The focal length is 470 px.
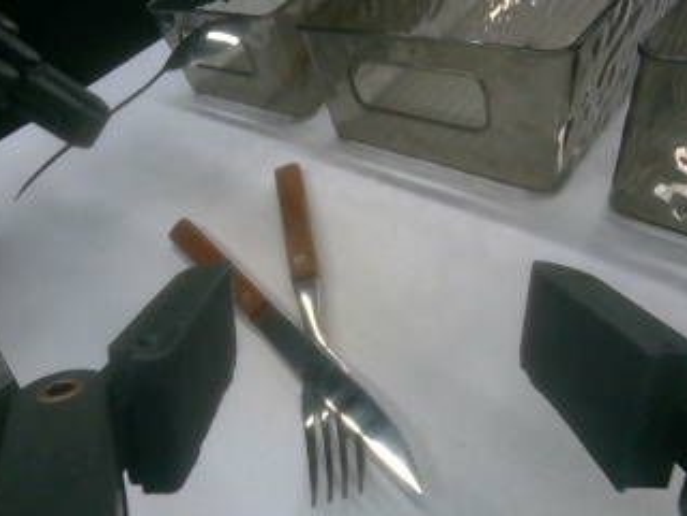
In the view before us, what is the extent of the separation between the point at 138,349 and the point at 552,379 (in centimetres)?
7.3

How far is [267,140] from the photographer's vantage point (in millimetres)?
335

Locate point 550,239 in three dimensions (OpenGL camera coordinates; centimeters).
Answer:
(9.6, 0.8, -21.7)

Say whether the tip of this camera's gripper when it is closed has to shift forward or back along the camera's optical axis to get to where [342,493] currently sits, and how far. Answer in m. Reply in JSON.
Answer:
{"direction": "forward", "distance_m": 0.055}

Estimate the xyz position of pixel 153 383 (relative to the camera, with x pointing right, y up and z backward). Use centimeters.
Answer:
(-2.7, -1.8, -6.5)

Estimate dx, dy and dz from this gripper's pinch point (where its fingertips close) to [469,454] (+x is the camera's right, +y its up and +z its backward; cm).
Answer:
(3.8, -6.4, -5.4)

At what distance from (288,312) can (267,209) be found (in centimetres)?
8.1

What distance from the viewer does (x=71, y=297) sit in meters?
0.279

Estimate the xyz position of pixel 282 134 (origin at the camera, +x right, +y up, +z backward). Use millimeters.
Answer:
(-44, 89, -336)

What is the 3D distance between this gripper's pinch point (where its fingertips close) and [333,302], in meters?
0.115

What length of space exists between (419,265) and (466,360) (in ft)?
0.179

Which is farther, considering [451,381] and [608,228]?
[608,228]

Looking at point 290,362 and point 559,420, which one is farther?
point 290,362

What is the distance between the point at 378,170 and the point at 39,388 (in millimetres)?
237

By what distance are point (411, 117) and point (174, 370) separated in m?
0.217

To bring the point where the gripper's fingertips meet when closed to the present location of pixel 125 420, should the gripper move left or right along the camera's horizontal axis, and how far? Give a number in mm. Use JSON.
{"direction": "left", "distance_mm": 38}

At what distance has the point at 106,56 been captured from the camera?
819 millimetres

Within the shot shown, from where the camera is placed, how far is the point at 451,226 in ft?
0.777

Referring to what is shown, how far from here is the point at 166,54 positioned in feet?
1.627

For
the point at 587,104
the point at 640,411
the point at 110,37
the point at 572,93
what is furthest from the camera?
the point at 110,37

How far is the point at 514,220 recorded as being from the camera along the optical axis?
0.752 feet

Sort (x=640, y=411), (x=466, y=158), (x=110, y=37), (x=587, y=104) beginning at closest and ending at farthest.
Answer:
(x=640, y=411) < (x=587, y=104) < (x=466, y=158) < (x=110, y=37)

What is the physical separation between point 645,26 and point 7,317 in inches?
15.47

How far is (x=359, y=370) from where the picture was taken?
0.199 m

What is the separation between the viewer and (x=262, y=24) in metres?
0.288

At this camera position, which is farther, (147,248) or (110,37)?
(110,37)

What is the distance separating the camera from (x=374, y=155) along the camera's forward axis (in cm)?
29.1
